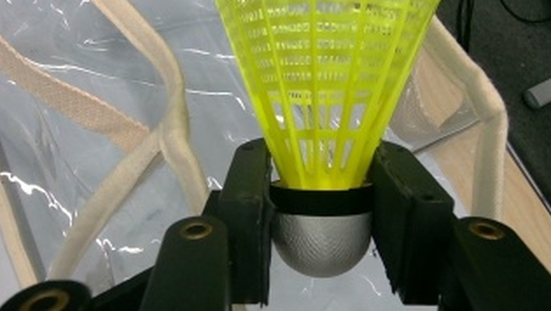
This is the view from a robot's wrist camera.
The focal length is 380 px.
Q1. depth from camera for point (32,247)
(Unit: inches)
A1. That's 10.2 inches.

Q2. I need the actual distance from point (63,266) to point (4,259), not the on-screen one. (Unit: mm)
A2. Approximately 125 millimeters.

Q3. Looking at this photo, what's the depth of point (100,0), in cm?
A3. Roughly 13.3 centimeters.

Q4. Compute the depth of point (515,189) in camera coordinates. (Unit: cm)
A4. 37.2 centimeters or so.

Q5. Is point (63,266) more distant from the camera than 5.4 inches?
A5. yes

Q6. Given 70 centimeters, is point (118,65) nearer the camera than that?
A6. yes

